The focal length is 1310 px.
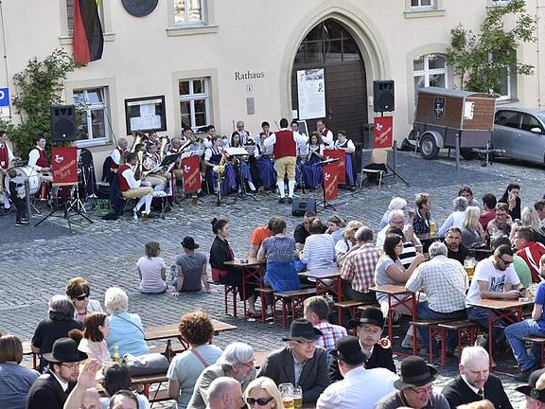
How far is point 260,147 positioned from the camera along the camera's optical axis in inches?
1094

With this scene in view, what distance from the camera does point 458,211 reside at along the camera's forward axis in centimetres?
1835

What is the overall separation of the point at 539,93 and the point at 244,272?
66.7ft

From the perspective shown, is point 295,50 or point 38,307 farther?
point 295,50

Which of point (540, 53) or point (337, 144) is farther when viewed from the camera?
point (540, 53)

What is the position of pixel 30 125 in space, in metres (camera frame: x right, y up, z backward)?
(-4.87, 1.59, -26.46)

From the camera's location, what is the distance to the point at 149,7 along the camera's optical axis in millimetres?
28309

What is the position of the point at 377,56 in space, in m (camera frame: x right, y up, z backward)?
(2.62, 3.67, -32.52)

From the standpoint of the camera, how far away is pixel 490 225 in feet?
59.4

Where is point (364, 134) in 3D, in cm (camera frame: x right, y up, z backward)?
(231, 174, -3277)

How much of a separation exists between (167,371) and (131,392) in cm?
274

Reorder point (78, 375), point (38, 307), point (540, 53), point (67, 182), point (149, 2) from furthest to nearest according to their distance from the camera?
point (540, 53) > point (149, 2) > point (67, 182) > point (38, 307) > point (78, 375)

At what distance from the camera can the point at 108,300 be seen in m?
12.4

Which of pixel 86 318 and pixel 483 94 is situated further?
pixel 483 94

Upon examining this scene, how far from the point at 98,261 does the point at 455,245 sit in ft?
23.7

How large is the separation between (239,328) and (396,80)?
17403 mm

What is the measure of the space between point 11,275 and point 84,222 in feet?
14.1

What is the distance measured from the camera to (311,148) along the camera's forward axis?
91.3 ft

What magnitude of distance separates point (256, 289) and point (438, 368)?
3.56 metres

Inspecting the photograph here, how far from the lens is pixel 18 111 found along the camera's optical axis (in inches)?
1050

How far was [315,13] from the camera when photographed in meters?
31.2

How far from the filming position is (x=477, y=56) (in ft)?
110

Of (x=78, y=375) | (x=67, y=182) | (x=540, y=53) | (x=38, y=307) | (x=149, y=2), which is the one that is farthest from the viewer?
(x=540, y=53)
